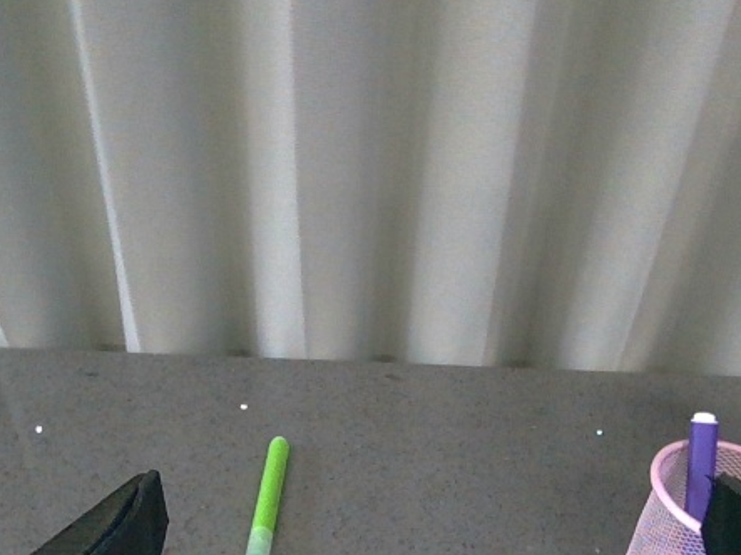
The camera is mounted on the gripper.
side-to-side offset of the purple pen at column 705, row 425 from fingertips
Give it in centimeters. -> Right: 19.4 cm.
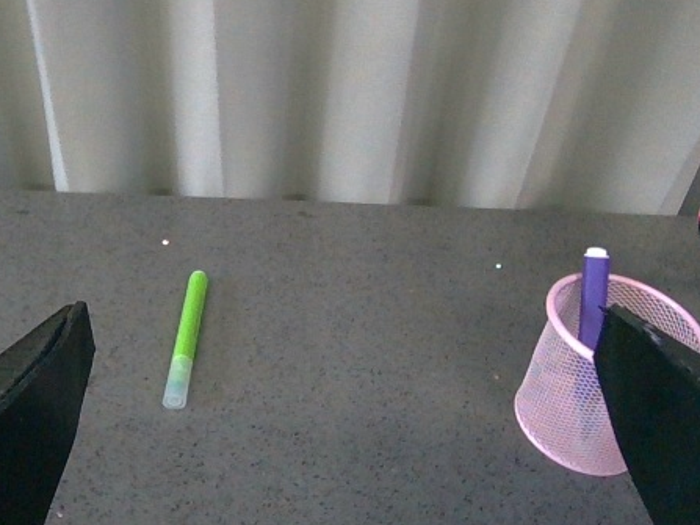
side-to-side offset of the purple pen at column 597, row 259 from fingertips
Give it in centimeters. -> Right: 19.4 cm.
